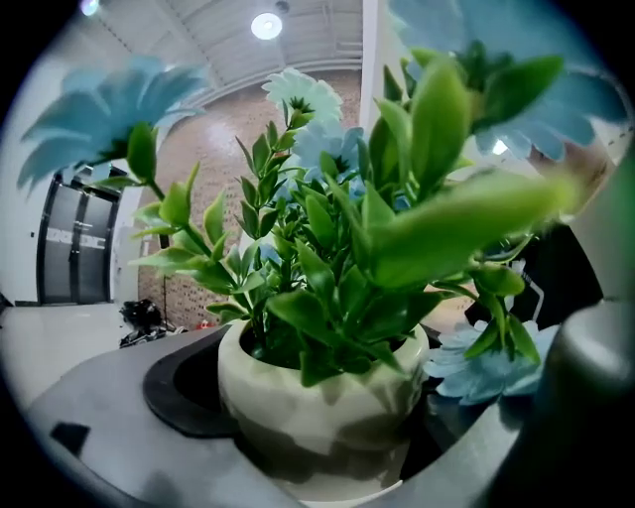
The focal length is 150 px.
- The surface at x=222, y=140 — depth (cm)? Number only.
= 206.3
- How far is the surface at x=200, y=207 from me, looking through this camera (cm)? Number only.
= 192.2
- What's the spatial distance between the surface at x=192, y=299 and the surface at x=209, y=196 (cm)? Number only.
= 155.9
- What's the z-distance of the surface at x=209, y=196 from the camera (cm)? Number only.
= 192.1
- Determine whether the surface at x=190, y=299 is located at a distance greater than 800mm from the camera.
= yep
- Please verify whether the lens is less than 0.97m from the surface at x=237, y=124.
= nope
